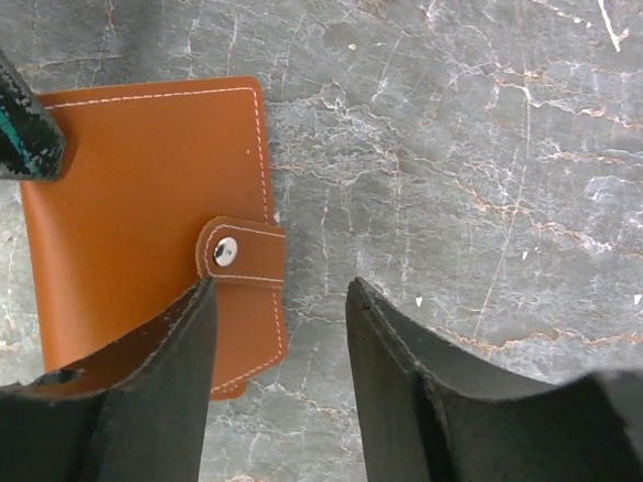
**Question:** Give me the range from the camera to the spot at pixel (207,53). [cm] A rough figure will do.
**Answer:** 17 cm

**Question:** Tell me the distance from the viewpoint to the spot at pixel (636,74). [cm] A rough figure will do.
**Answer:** 24 cm

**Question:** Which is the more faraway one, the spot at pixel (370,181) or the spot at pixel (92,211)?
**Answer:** the spot at pixel (370,181)

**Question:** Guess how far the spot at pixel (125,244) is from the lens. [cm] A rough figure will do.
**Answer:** 13 cm

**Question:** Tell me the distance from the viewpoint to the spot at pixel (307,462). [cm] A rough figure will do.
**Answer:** 20 cm

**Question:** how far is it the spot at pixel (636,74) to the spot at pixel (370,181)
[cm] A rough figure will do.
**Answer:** 15 cm

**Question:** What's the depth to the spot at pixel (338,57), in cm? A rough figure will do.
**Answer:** 19 cm

